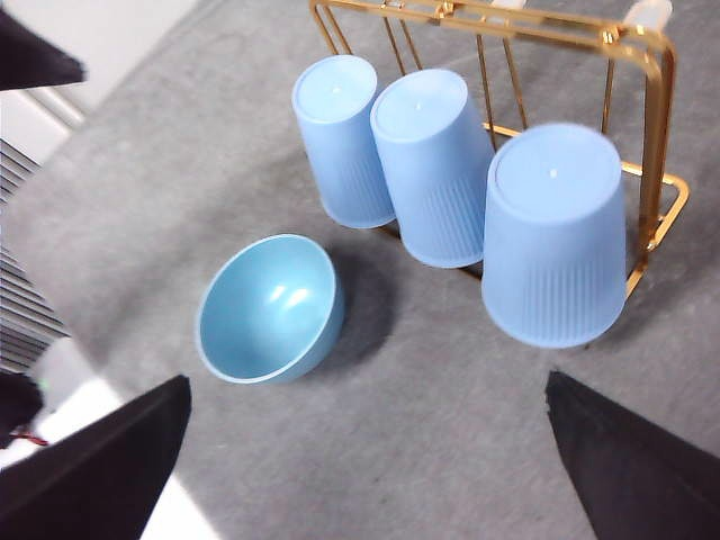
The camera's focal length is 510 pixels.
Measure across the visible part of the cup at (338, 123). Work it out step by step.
Physical size: about 12.1 cm
Edges: (330, 56), (352, 226)
Size in pixels = sqrt((352 - 330)^2 + (226 - 56)^2) = 171 px
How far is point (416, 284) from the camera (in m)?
0.397
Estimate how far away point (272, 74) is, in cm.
61.8
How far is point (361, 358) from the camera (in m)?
0.386
